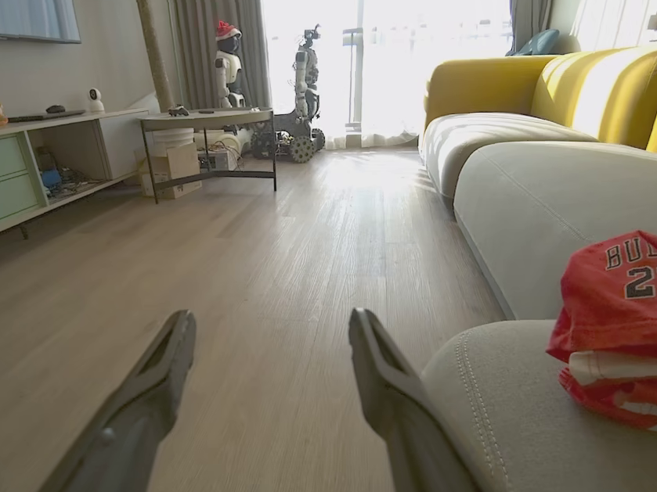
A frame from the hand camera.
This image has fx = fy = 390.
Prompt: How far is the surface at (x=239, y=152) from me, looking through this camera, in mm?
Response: around 3273 mm

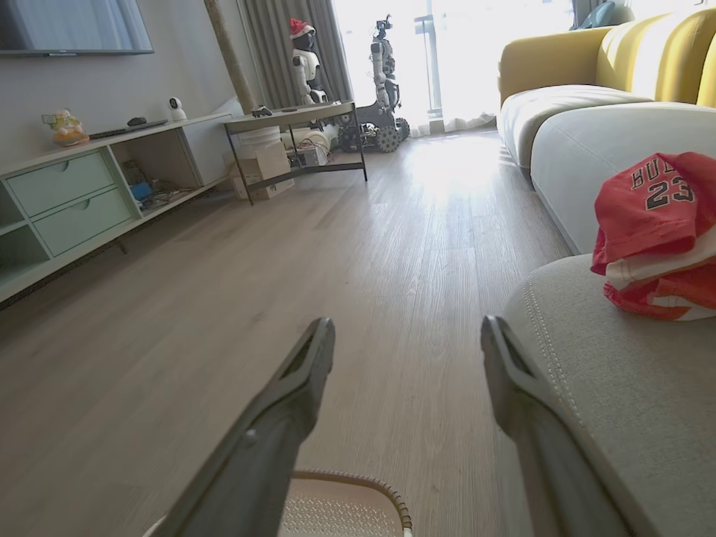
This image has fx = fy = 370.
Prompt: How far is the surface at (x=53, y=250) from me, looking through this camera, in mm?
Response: around 1534 mm

